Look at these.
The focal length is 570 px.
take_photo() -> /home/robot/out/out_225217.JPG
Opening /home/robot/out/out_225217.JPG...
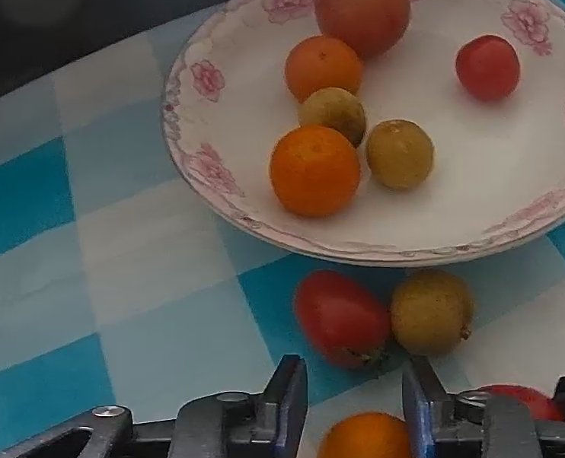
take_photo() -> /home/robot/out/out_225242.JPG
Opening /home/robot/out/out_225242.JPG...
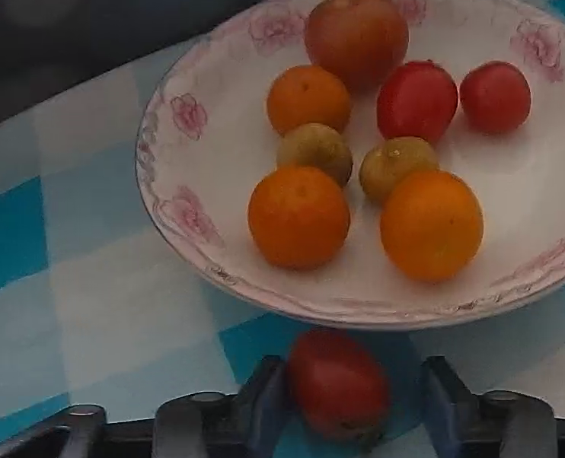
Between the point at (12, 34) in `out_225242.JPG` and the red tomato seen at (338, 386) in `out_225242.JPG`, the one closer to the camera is the red tomato seen at (338, 386) in `out_225242.JPG`.
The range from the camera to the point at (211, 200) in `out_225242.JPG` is 0.20 metres.
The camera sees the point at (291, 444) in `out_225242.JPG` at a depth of 0.16 metres.
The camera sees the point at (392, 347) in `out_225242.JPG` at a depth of 0.17 metres.
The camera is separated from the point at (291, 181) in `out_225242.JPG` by 0.17 metres.
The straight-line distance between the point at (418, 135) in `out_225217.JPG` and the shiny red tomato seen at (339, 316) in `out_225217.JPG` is 0.08 metres.
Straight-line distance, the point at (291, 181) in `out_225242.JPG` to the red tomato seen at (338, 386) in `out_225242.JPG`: 0.06 metres.
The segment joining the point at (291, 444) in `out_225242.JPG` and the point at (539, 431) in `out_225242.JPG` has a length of 0.09 metres.
